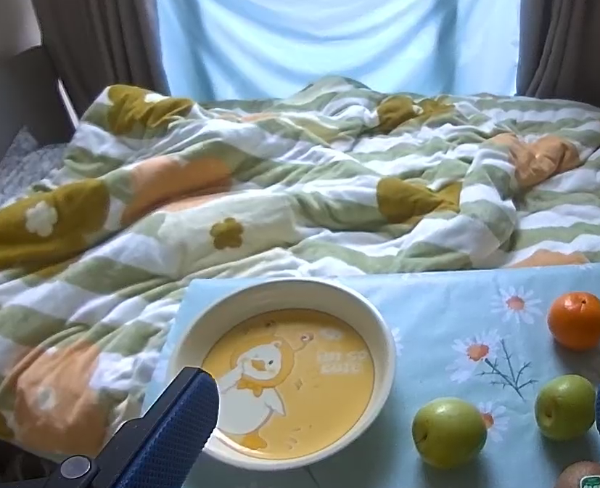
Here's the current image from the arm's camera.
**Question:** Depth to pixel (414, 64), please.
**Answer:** 148.1cm.

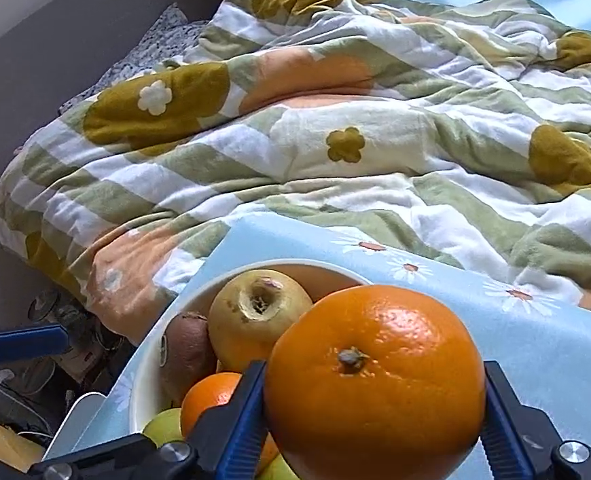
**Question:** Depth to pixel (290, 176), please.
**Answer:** 70.9cm.

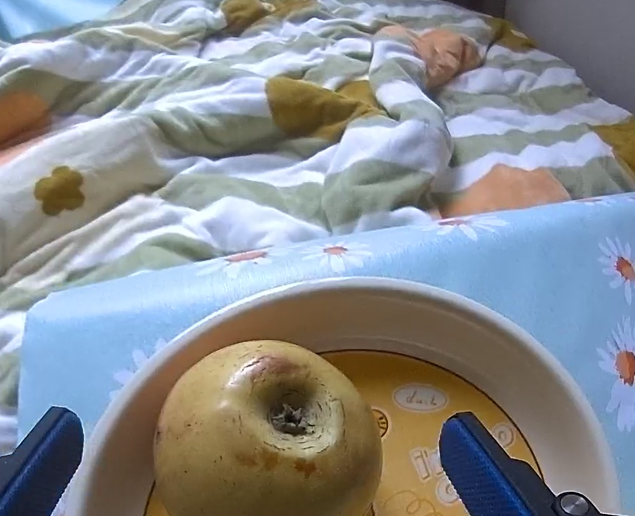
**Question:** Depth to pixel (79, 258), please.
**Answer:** 43.1cm.

